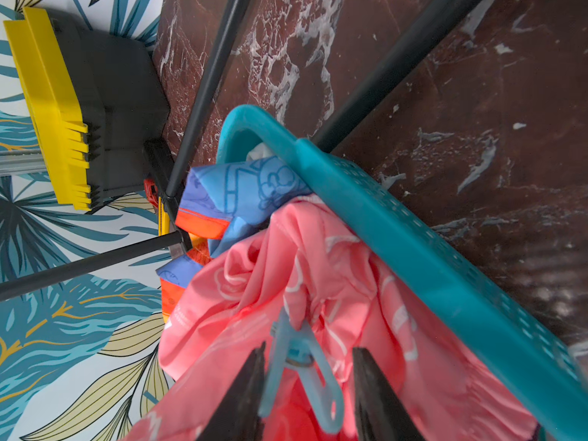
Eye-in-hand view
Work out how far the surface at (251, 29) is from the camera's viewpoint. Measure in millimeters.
Around 277 millimeters.
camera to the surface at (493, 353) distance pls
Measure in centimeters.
Around 9.3 centimeters.
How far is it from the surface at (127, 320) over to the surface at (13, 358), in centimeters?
Around 19.2 centimeters.
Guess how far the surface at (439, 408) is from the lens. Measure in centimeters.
Around 10.0 centimeters.
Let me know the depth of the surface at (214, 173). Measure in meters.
Around 0.127 meters.
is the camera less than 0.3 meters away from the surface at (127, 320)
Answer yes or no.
No.
